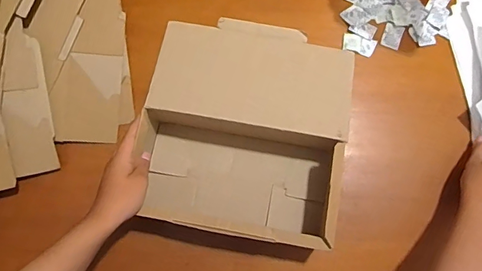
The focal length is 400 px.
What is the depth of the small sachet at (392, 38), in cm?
65.1
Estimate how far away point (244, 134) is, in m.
0.513
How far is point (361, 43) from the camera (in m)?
0.644
